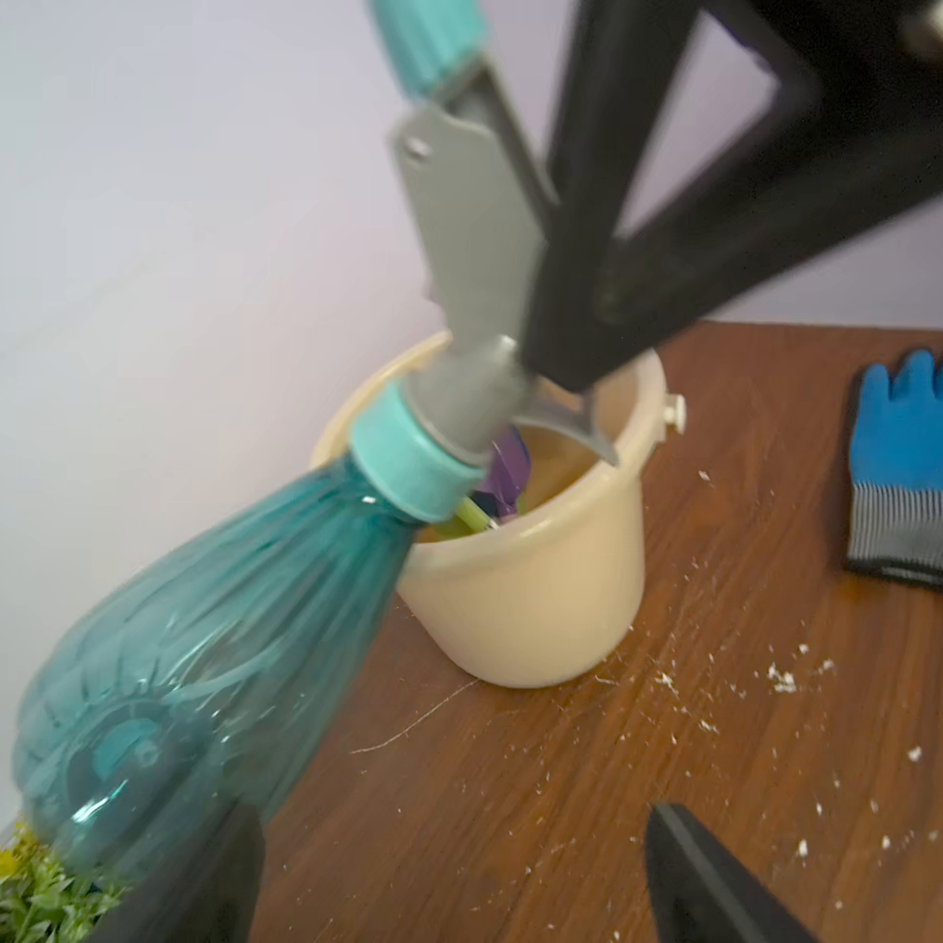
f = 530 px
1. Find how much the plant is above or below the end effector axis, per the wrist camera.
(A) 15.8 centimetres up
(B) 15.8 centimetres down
B
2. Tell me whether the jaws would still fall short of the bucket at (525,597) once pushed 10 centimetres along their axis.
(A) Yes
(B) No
A
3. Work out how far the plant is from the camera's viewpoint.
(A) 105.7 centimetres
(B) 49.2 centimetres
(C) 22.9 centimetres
C
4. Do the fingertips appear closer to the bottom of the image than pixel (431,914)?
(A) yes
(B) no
B
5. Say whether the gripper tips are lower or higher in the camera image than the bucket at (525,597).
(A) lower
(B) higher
A
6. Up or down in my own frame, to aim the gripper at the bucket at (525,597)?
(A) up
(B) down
B
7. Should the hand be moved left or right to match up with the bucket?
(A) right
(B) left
A
